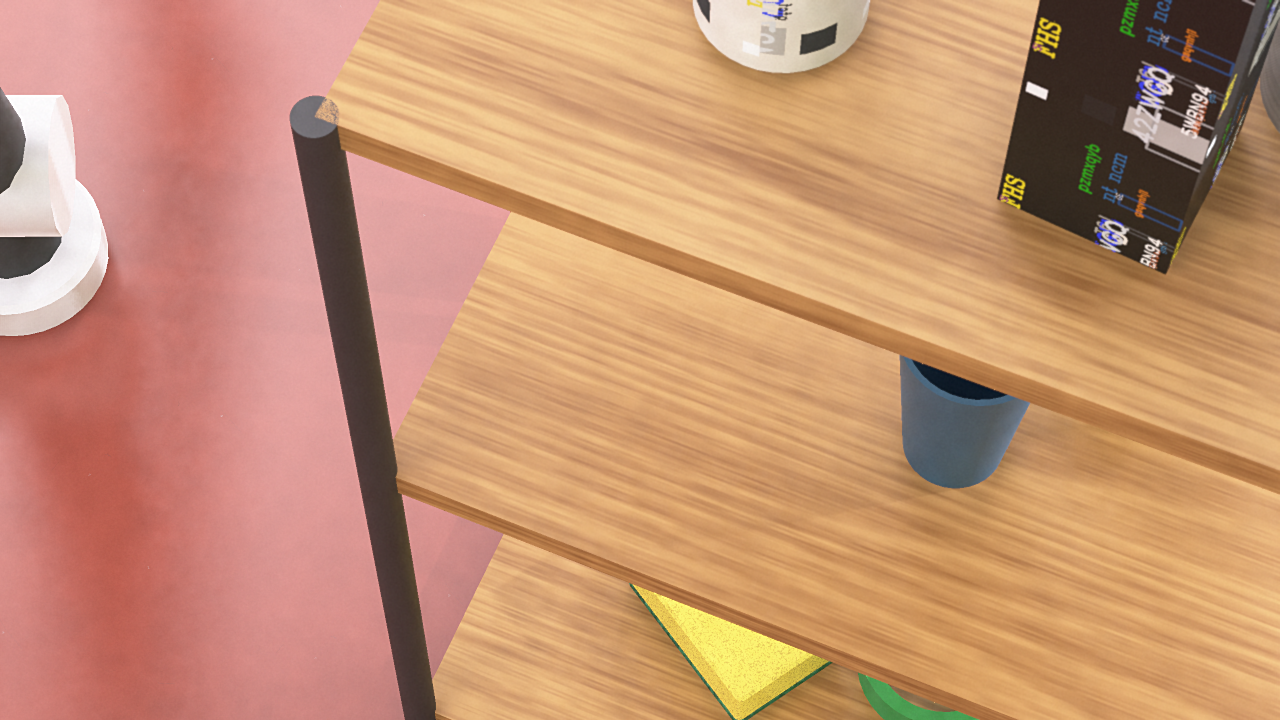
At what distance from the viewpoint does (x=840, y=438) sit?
1.380m

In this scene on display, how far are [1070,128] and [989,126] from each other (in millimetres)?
80

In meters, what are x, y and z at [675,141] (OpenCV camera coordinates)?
(0.013, -0.083, 1.094)

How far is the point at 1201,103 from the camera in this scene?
971 mm

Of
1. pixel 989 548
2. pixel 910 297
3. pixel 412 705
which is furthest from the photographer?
pixel 412 705

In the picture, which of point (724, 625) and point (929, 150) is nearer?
point (929, 150)

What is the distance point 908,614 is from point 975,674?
0.137 ft

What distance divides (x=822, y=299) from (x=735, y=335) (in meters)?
0.344

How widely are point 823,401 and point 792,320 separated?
0.046 m

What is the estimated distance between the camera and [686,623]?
1627mm

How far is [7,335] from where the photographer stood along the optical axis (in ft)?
5.805

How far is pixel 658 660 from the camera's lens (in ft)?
5.437

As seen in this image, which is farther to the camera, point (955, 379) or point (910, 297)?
point (955, 379)

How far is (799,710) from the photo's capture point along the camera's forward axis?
1643 mm

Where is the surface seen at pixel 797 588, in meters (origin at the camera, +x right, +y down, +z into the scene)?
(0.073, 0.106, 1.344)

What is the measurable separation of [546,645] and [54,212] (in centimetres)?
37.9

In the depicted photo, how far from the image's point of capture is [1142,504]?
1364mm

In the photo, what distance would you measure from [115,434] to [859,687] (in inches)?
18.58

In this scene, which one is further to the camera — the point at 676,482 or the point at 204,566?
the point at 204,566

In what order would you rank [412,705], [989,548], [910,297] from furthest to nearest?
[412,705]
[989,548]
[910,297]

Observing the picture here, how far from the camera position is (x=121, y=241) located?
71.10 inches

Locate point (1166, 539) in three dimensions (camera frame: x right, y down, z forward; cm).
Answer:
(24.6, 8.4, 135.6)

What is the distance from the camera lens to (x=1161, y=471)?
4.502ft
